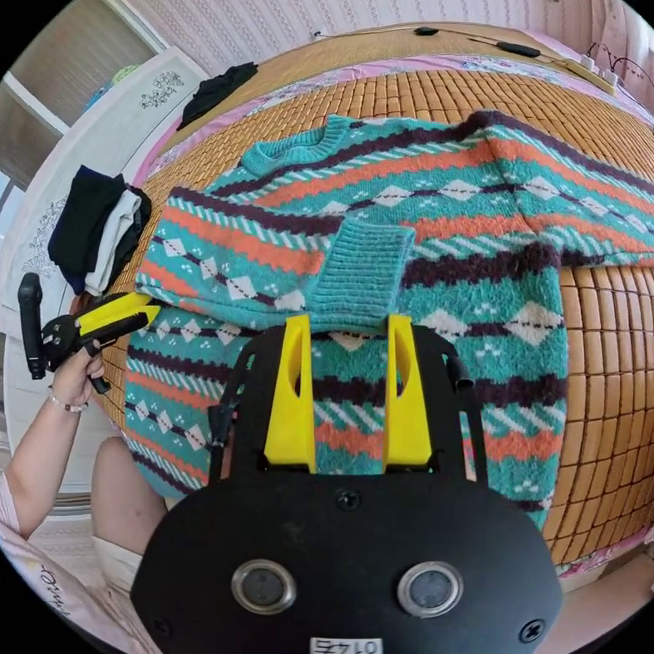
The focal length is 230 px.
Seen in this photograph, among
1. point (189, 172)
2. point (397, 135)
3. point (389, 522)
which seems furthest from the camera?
point (189, 172)

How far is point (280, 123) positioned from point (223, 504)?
2.140 ft

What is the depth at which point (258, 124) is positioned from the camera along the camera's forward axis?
47.2 centimetres

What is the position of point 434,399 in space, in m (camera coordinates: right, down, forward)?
(0.037, 0.025, 0.073)

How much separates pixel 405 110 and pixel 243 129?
0.475 meters

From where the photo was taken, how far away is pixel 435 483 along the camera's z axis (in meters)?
0.045

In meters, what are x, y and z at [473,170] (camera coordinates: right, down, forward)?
(0.162, -0.176, 0.191)

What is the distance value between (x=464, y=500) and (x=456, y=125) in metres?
0.378

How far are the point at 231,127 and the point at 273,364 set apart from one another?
0.830 metres

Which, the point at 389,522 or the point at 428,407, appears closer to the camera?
the point at 389,522

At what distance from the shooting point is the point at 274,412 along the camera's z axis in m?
0.074

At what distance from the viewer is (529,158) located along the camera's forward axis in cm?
15.2

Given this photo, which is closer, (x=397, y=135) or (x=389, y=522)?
(x=389, y=522)

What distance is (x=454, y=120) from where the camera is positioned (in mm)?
244

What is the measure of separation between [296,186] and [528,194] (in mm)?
295

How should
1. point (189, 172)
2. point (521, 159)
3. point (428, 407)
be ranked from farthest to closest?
point (189, 172) → point (521, 159) → point (428, 407)

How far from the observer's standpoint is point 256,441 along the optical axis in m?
0.066

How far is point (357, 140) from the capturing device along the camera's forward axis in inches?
10.89

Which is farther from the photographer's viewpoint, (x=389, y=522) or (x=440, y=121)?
(x=440, y=121)

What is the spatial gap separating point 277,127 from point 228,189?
0.233 metres

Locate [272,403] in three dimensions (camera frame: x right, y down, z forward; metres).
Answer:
(-0.019, 0.026, 0.077)

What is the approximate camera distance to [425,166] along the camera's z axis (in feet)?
0.717

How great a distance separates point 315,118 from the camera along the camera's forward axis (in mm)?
370
